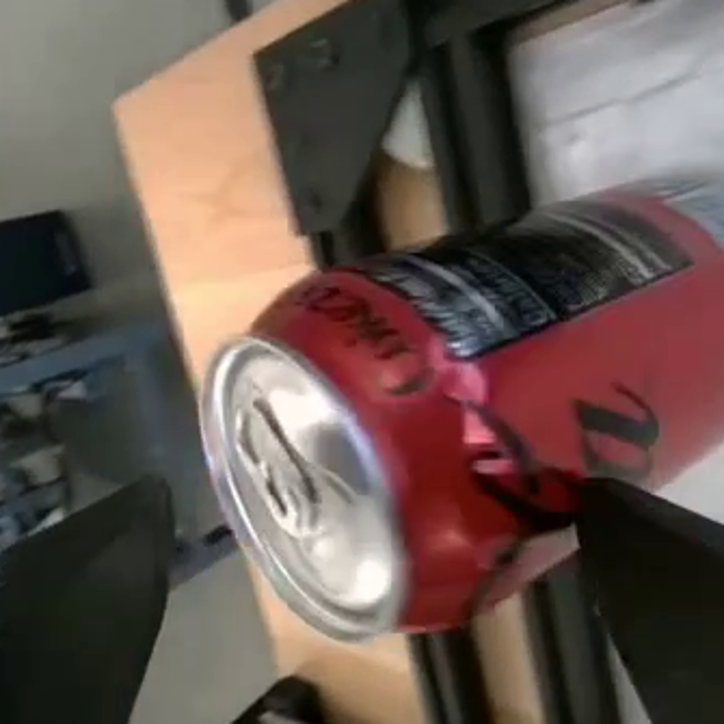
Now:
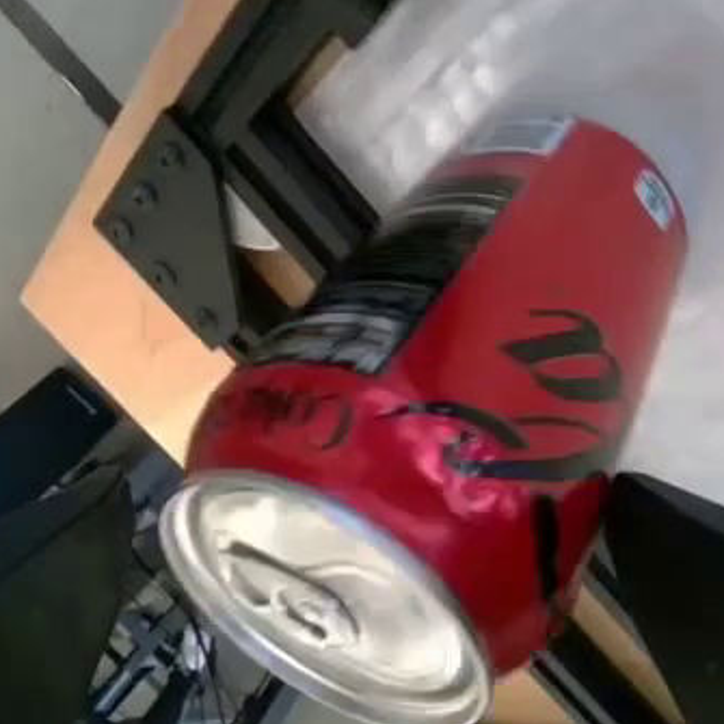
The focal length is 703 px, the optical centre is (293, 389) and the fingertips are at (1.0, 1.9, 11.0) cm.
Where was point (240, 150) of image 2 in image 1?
[449, 54]
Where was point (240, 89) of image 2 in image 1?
out of view
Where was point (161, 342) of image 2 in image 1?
[232, 213]
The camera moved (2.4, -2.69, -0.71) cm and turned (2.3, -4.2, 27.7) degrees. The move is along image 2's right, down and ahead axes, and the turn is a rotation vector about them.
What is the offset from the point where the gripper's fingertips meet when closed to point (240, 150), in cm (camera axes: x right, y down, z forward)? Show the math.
Same point in image 1: (449, 54)
Lens distortion: small
Without the rotation = (449, 54) rotated by (-2.3, 4.2, -27.7) degrees = (331, 38)
Shift in y = 38 − 150 = -112 px
Pixels from centre = 38 − 389 = -351 px
Depth = (focal length × move down − pixels from centre × move ahead) / shift = (703 × (-2.69) − (-351) × (-0.71)) / (-112) = (-1891.07 − 249.21) / (-112) = -2140.28 / (-112) = 19.1 cm
Right of the camera = (x − centre x) × depth / focal length = (240 − 293) × 19.1 / 703 = -1.4 cm
Down from the camera = (y − centre y) × depth / focal length = (150 − 389) × 19.1 / 703 = -6.5 cm
Offset = (right, down, depth) − fingertips = (-1.4, -6.5, 19.1) − (1.0, 1.9, 11.0) = (-2.4, -8.4, 8.1) cm
Would the fingertips close on that exact spot? no
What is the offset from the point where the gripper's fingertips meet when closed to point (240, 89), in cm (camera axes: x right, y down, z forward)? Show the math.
Same point in image 1: out of view, so can't triangulate
Depth by eye ≈ 17.9 cm
Right of the camera = (x − centre x) × depth / focal length = (240 − 293) × 17.9 / 703 = -1.3 cm
Down from the camera = (y − centre y) × depth / focal length = (89 − 389) × 17.9 / 703 = -7.6 cm
Offset = (right, down, depth) − fingertips = (-1.3, -7.6, 17.9) − (1.0, 1.9, 11.0) = (-2.3, -9.5, 6.9) cm
Would the fingertips close on that exact spot? no
